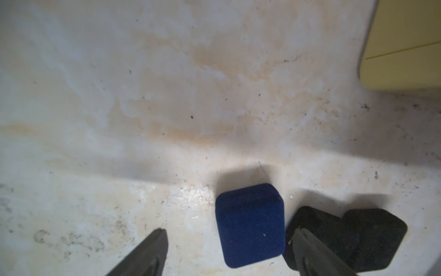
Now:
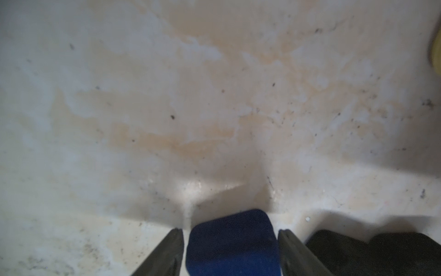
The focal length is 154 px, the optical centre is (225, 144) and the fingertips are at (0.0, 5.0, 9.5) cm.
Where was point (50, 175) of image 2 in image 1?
[101, 160]
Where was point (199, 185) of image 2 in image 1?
[209, 168]
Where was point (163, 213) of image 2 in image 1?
[180, 192]
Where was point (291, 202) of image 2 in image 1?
[277, 182]
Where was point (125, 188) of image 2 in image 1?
[154, 171]
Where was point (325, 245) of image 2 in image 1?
[305, 216]
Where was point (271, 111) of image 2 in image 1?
[259, 113]
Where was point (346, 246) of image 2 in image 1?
[320, 215]
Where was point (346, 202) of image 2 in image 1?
[319, 182]
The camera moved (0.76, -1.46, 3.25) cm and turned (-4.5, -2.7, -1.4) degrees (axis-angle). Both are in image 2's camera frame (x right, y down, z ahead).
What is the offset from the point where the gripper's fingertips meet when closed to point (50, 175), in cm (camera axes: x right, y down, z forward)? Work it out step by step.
In image 1: (101, 160)
Lens distortion: small
With the camera's turn undone = (101, 160) rotated by (4.5, 2.7, 1.4) degrees = (113, 145)
Disparity in x = 113 - 50 = 63 px
Pixels from centre = 113 - 225 = -112 px
Depth = (focal length * move right - pixels from centre * move ahead) / disparity = (154 * 0.76 - (-112) * 3.25) / 63 = (117.04 - (-364)) / 63 = 481.04 / 63 = 7.6 cm
Right of the camera = (x - centre x) * depth / focal length = (50 - 225) * 7.6 / 154 = -8.6 cm
Down from the camera = (y - centre y) * depth / focal length = (175 - 144) * 7.6 / 154 = 1.5 cm
From the fingertips = (right, down, depth) - fingertips = (-8.6, 1.5, 7.6) - (0.0, 5.0, 9.5) = (-8.6, -3.5, -1.9) cm
Between the fingers? no
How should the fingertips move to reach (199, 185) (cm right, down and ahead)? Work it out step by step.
In image 1: (209, 168)
Lens distortion: small
With the camera's turn undone = (209, 168) rotated by (4.5, 2.7, 1.4) degrees = (216, 155)
Disparity in y = 155 - 185 = -30 px
Pixels from centre = 155 - 144 = 11 px
Depth = (focal length * move down - pixels from centre * move ahead) / disparity = (154 * (-1.46) - 11 * 3.25) / (-30) = (-224.84 - 35.75) / (-30) = -260.59 / (-30) = 8.7 cm
Right of the camera ~ -1.4 cm
Down from the camera ~ 2.1 cm
From the fingertips = (right, down, depth) - fingertips = (-1.4, 2.1, 8.7) - (0.0, 5.0, 9.5) = (-1.4, -2.9, -0.8) cm
Between the fingers? no
